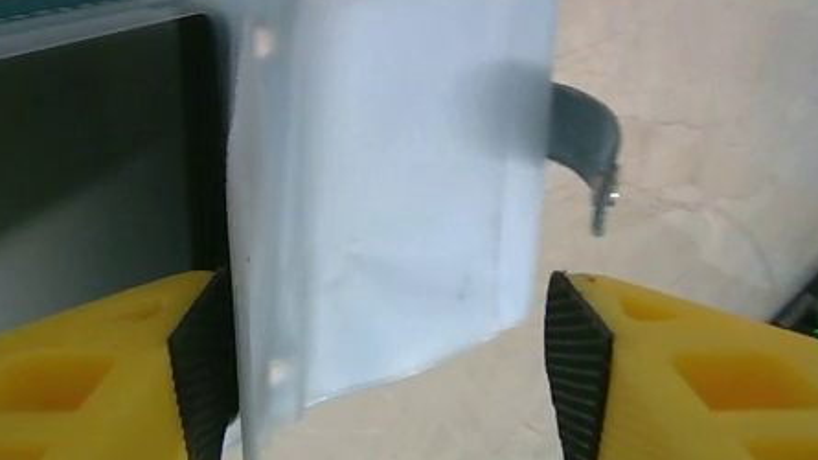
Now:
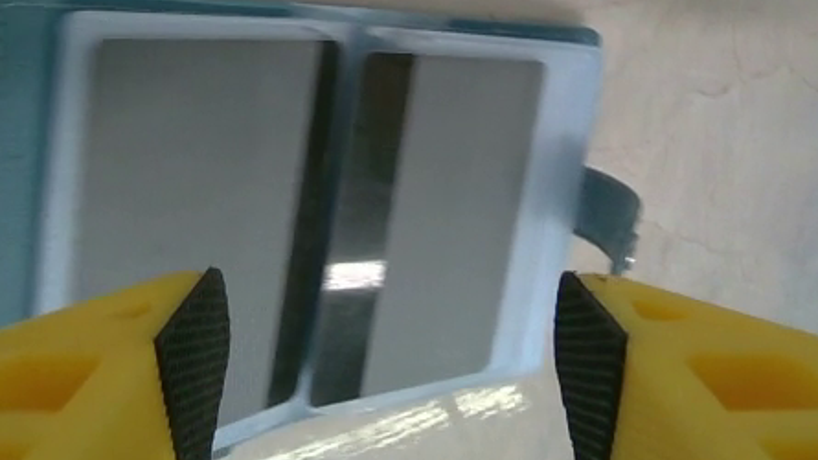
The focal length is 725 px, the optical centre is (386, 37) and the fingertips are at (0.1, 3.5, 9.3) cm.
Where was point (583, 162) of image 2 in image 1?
[549, 81]
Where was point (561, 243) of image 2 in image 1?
[531, 181]
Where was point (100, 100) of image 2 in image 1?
out of view
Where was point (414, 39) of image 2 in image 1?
out of view
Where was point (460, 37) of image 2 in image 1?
out of view
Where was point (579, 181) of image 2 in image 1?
[547, 104]
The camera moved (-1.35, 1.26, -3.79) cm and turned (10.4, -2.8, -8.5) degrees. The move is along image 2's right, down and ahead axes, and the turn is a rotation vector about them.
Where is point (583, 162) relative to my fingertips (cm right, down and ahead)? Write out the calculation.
In image 1: (549, 81)
Lens distortion: small
Without the rotation = (549, 81) rotated by (-10.4, 2.8, 8.5) degrees = (574, 245)
Shift in y = 245 - 162 = 83 px
Pixels from centre = 245 - 37 = 208 px
Depth = (focal length * move down - pixels from centre * move ahead) / shift = (725 * 1.26 - 208 * (-3.79)) / 83 = (913.5 - (-788.32)) / 83 = 1701.82 / 83 = 20.5 cm
Right of the camera = (x - centre x) * depth / focal length = (583 - 386) * 20.5 / 725 = 5.6 cm
Down from the camera = (y - centre y) * depth / focal length = (162 - 37) * 20.5 / 725 = 3.5 cm
From the fingertips = (right, down, depth) - fingertips = (5.6, 3.5, 20.5) - (0.1, 3.5, 9.3) = (5.5, 0.0, 11.2) cm
If I closed now, would that point be between the fingertips? no
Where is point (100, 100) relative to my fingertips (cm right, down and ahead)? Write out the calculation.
In image 1: out of view, so can't triangulate
Depth: about 12.5 cm
Right of the camera = (x - centre x) * depth / focal length = (100 - 386) * 12.5 / 725 = -4.9 cm
Down from the camera = (y - centre y) * depth / focal length = (100 - 37) * 12.5 / 725 = 1.1 cm
From the fingertips = (right, down, depth) - fingertips = (-4.9, 1.1, 12.5) - (0.1, 3.5, 9.3) = (-5.0, -2.4, 3.2) cm
If I closed now, would that point be between the fingertips? no
